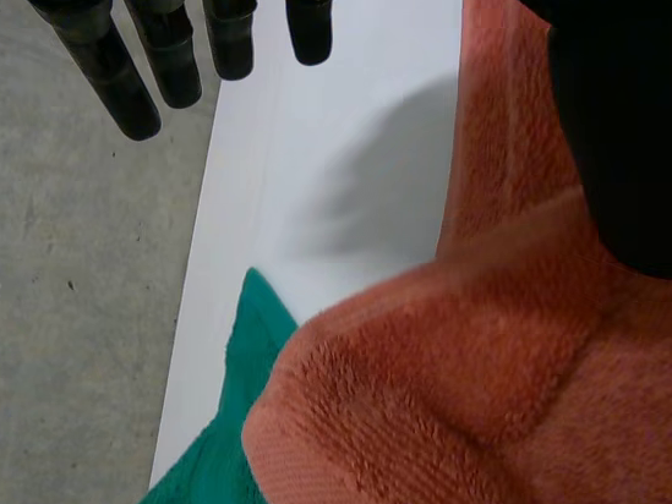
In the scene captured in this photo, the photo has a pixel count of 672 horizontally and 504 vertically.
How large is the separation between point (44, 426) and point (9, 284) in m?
0.11

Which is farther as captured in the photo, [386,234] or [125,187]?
[125,187]

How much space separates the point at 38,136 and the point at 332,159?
28.2 centimetres

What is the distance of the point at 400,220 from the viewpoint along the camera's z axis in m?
0.17

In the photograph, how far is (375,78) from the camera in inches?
8.16

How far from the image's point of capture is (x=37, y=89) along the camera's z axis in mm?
374

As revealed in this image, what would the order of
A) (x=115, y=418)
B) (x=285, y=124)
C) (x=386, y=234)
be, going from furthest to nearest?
(x=115, y=418) → (x=285, y=124) → (x=386, y=234)

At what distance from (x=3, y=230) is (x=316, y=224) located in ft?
0.92

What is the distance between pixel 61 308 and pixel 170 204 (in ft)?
0.41

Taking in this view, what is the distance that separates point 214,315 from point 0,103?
23.7 centimetres

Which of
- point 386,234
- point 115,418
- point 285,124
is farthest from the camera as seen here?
point 115,418

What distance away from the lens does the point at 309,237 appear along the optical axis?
230 millimetres

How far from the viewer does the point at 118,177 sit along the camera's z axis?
0.41m

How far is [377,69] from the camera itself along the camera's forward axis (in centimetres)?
20.8

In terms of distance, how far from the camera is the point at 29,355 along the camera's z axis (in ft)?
1.20

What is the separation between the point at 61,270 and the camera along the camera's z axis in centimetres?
38.1

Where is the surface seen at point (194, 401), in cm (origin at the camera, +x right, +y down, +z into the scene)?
(-10.2, 10.7, 34.2)

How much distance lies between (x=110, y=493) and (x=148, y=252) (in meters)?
0.20

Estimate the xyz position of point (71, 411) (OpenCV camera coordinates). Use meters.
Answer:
(-0.213, 0.128, 0.380)

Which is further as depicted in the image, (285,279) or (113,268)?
(113,268)

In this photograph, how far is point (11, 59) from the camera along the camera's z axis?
364 mm

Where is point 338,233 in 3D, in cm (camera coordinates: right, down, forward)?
(0.1, -0.8, 20.7)

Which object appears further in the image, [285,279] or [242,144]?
[242,144]
